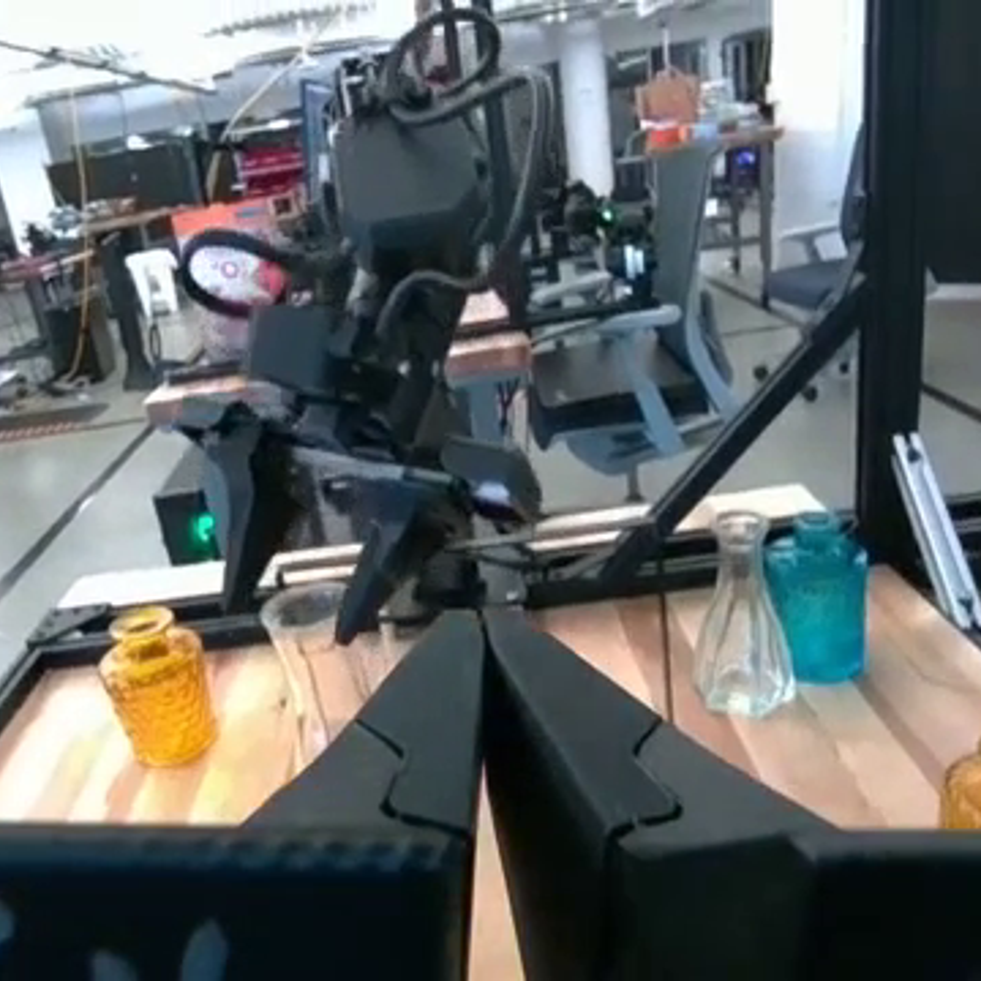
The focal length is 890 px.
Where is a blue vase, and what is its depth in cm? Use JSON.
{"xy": [816, 562], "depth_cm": 57.7}
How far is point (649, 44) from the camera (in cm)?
441.9
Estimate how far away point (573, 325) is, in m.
1.890
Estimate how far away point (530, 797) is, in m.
0.079
